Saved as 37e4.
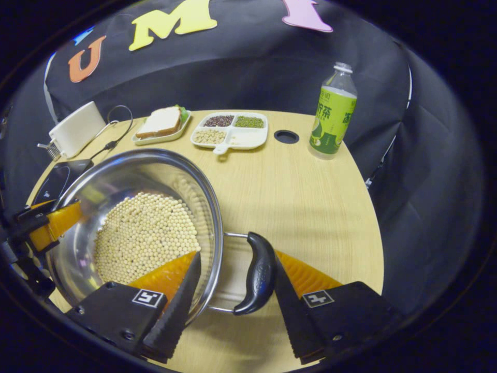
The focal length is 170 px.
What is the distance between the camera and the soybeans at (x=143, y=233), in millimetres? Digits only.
187
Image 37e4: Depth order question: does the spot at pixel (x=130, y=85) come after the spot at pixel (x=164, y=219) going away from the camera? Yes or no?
Yes.
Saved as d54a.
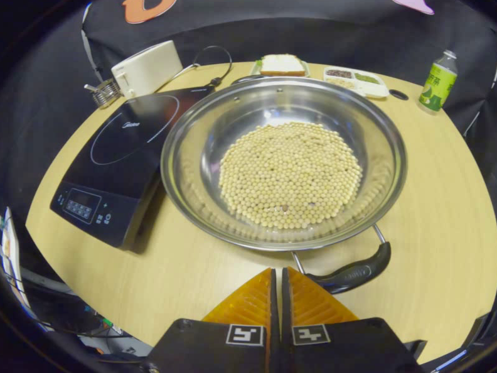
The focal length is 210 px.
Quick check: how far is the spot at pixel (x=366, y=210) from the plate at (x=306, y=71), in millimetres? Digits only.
444
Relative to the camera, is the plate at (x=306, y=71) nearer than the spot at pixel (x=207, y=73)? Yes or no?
Yes.
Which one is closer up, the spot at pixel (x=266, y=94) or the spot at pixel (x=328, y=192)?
spot at pixel (x=328, y=192)
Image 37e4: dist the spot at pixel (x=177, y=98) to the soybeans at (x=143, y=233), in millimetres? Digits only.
566
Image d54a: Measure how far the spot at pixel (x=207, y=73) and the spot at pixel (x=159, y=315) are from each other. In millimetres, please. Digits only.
675
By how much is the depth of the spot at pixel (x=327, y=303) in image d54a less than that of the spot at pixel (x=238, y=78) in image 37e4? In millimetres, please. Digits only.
360
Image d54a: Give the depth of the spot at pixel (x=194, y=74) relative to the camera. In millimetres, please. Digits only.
547
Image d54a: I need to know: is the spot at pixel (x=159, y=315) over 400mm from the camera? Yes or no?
No.
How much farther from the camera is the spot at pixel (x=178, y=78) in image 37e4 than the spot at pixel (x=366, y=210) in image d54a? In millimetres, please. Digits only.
264
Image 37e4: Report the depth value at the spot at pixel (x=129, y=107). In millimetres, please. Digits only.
494
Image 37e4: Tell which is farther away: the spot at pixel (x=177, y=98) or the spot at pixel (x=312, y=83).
spot at pixel (x=177, y=98)
